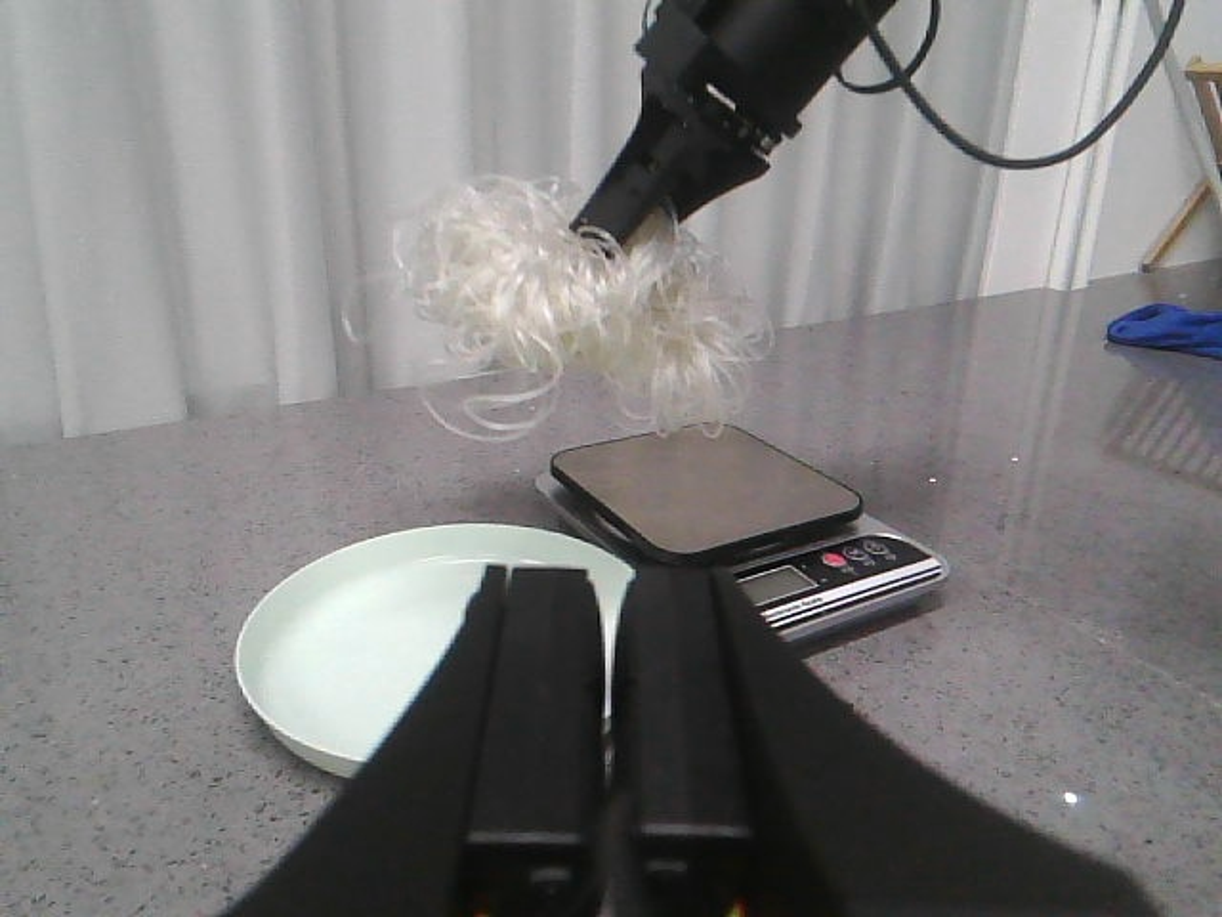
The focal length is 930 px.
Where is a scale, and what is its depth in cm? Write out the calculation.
Location: (732, 501)
Edge pixels: (587, 446), (906, 606)
Size in pixels = sqrt((906 - 587)**2 + (606 - 446)**2) = 357 px
Actual size ~ 20.7 cm
Depth = focal length * actual size / size in pixels = 930 * 20.7 / 357 = 53.9 cm
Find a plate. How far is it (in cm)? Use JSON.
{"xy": [346, 640], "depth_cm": 43.2}
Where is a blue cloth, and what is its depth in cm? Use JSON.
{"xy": [1159, 325], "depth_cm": 95.1}
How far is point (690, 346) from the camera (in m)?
0.421
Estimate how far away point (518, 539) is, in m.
0.501
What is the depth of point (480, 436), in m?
0.677
